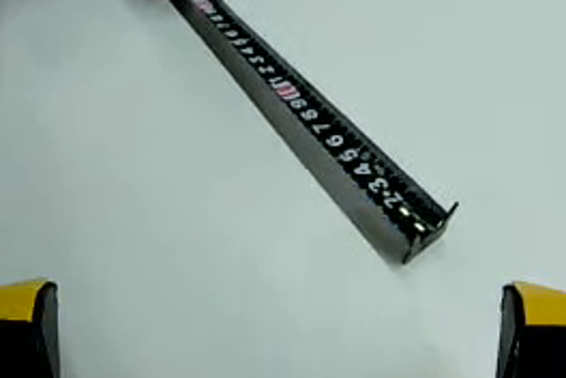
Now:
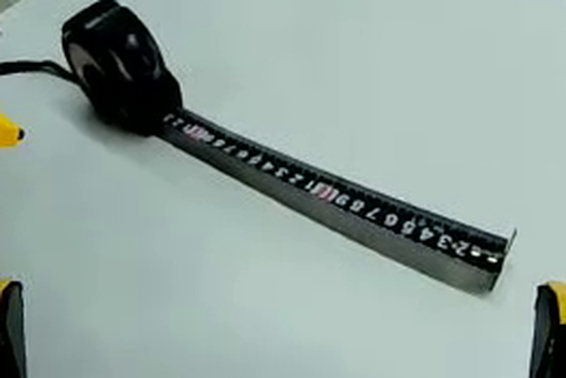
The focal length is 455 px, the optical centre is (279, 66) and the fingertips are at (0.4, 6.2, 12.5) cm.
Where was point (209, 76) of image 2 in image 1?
out of view
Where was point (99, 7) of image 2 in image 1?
out of view
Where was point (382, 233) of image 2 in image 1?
[321, 152]
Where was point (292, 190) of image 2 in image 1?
[257, 79]
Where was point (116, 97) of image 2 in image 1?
out of view
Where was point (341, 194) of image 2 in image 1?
[301, 98]
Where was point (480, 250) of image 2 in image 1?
[411, 211]
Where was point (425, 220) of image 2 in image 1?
[370, 154]
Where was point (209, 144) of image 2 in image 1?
[207, 17]
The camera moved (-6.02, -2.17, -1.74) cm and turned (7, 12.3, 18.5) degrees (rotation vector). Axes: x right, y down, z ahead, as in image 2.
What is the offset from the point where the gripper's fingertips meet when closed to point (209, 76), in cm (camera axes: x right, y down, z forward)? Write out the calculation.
Match in image 1: out of view, so can't triangulate
Depth by eye ≈ 35.5 cm
Right of the camera ≈ -5.6 cm
Down from the camera ≈ 0.7 cm
From the fingertips = (right, down, depth) - fingertips = (-5.6, 0.7, 35.5) - (0.4, 6.2, 12.5) = (-6.0, -5.5, 23.0) cm
Would the fingertips close on that exact spot? no
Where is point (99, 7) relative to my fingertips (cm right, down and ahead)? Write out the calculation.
Match in image 1: out of view, so can't triangulate
Depth by eye ≈ 29.4 cm
Right of the camera ≈ -12.4 cm
Down from the camera ≈ -4.1 cm
From the fingertips = (right, down, depth) - fingertips = (-12.4, -4.1, 29.4) - (0.4, 6.2, 12.5) = (-12.8, -10.3, 16.9) cm
Would the fingertips close on that exact spot? no
